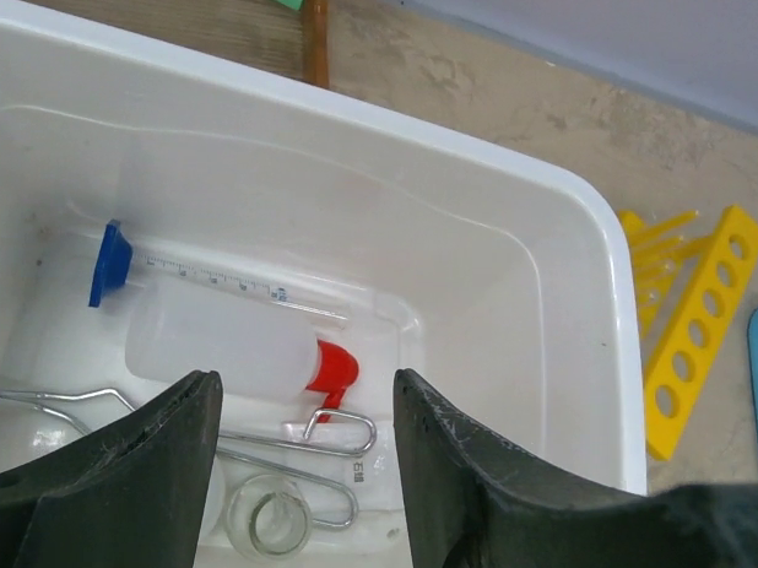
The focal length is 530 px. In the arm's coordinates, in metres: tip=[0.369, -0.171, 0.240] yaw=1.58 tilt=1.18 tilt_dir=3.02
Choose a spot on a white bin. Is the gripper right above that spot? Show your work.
White bin: pixel (12, 124)
Going straight down, the gripper lands at: (218, 428)
Error right in the picture ~ -0.118 m
Error up in the picture ~ 0.127 m
Picture right, in the arm's axes = (cos(yaw), sin(yaw)) = (cos(1.58), sin(1.58)) = (-0.009, 1.000)
Picture up, in the arm's axes = (-sin(yaw), cos(yaw)) = (-1.000, -0.009)
Move = error right * picture right + error up * picture up = -0.118 * (-0.009, 1.000) + 0.127 * (-1.000, -0.009) = (-0.126, -0.119) m
Target = tip + move = (0.369, -0.171) + (-0.126, -0.119) = (0.243, -0.290) m
Distance to move = sqrt((-0.126)**2 + (-0.119)**2) = 0.173 m
Lined up (within 0.02 m)? 0.173 >= 0.02, so no
